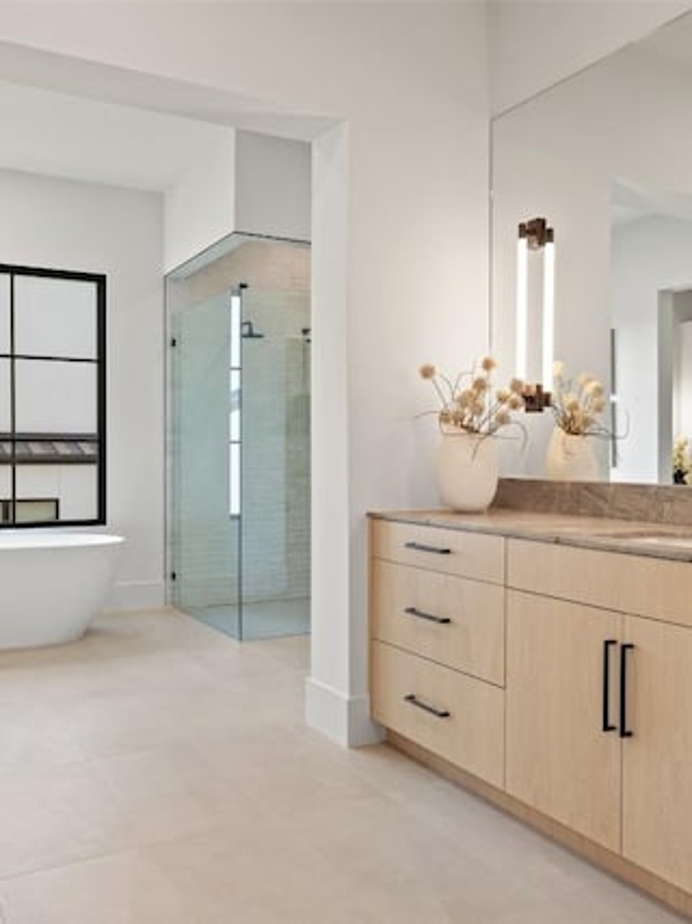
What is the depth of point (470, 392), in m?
3.227
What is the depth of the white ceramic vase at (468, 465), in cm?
316.2
